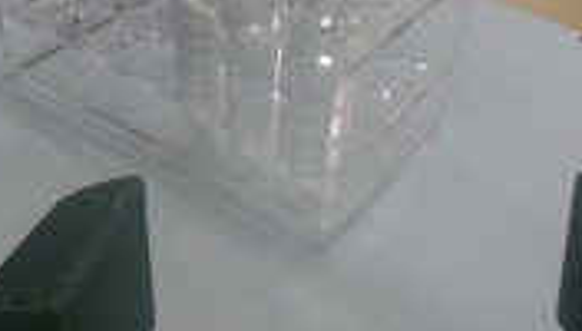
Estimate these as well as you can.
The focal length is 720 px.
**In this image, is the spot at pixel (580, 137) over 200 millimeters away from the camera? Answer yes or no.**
yes

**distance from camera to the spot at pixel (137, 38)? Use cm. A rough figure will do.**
25 centimeters

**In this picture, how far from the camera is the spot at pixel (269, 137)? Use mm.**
227 millimeters

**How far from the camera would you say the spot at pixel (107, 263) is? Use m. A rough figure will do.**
0.08 meters

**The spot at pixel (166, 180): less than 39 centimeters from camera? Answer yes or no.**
yes

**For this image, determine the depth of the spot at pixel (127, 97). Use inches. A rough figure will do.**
10 inches

